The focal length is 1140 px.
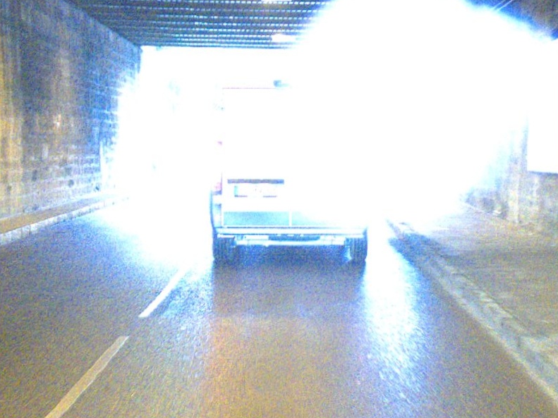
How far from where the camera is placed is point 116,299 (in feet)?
36.3

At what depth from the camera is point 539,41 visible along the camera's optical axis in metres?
16.8

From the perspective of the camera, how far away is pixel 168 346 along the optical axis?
8.64 m

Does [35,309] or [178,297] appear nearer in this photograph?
[35,309]

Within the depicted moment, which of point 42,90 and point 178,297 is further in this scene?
point 42,90

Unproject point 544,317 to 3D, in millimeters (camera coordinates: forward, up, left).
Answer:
(8893, -812, -2087)

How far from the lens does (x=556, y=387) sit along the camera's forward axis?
23.3ft

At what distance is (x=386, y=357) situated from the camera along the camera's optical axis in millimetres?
8132

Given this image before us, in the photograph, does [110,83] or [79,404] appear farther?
[110,83]

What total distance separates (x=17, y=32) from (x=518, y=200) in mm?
9196

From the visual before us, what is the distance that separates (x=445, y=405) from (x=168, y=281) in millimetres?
5848

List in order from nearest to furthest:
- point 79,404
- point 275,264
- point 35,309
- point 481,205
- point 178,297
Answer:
point 79,404 → point 35,309 → point 178,297 → point 275,264 → point 481,205

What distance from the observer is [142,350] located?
843 centimetres

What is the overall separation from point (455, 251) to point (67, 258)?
499cm

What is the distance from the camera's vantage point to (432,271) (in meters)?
13.1

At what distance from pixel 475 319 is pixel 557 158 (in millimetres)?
6725

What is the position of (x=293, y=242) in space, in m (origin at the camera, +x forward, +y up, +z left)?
(14.47, -0.40, -0.18)

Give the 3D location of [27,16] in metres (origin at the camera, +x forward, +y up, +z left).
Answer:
(20.98, 3.37, 4.61)

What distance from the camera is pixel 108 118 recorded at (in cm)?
2953

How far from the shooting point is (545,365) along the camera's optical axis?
25.4 feet

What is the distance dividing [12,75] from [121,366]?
13013 mm

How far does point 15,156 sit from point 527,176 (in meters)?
8.78

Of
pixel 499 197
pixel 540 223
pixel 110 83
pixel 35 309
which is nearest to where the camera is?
pixel 35 309
